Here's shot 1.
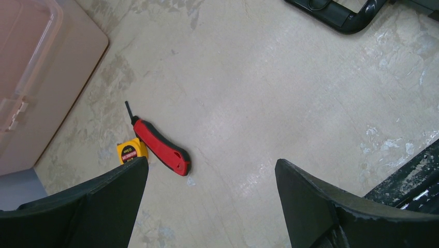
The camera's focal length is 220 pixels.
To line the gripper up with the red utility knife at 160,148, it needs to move 10.0 centimeters to the left.
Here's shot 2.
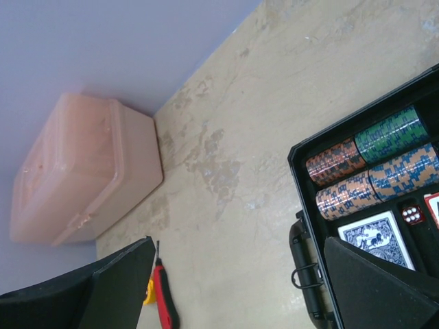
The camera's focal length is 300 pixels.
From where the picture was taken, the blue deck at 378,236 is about 32.8 centimeters away.
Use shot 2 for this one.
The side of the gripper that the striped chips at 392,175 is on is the right.
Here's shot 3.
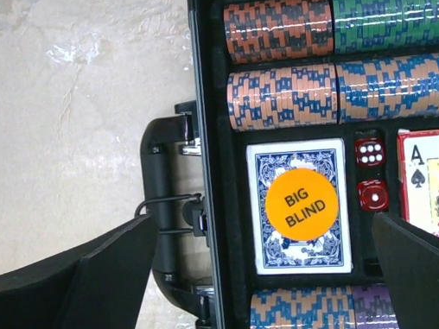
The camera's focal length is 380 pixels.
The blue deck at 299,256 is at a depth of 25.6 centimeters.
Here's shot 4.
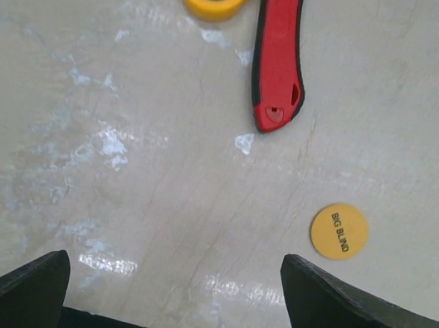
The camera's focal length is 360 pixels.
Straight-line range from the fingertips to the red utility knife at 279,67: 19.1 centimeters.
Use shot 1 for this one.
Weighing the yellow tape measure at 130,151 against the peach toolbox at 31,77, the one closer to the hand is the yellow tape measure.
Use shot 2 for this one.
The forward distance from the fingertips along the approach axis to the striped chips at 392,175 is 13.7 centimeters.
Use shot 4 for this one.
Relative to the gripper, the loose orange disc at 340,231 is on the right.
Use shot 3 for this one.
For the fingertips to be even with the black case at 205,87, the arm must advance 10.8 centimeters.
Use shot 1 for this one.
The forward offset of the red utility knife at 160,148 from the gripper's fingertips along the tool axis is 15.0 centimeters.
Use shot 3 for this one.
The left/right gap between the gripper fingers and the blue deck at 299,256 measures 2.3 centimeters to the right.
